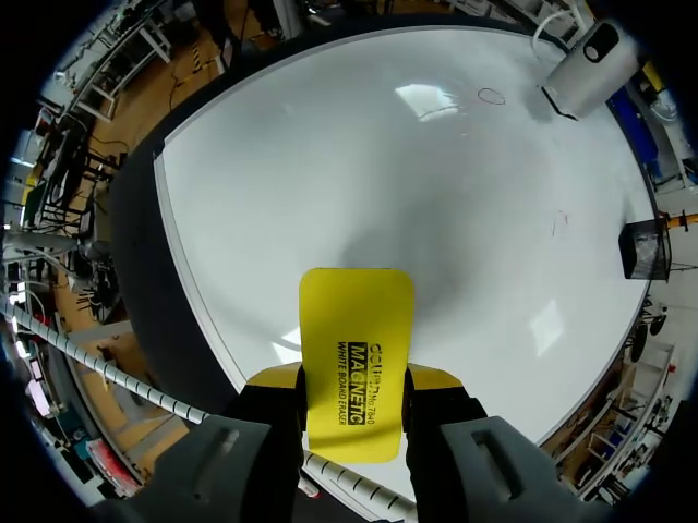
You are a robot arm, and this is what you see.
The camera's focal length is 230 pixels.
* **shallower of point (x=365, y=453) and point (x=471, y=374):** Point (x=365, y=453)
* **deeper of the eraser at (x=357, y=365) and point (x=259, y=172):** Point (x=259, y=172)
* **sensor-to-point (x=300, y=366) distance:** 9 cm
* **distance from camera to point (x=382, y=313):** 9 cm
* **depth at point (x=184, y=167):** 18 cm
* **direct distance point (x=365, y=453)–the eraser at (x=357, y=365):** 5 cm
* **estimated depth of point (x=217, y=180):** 17 cm
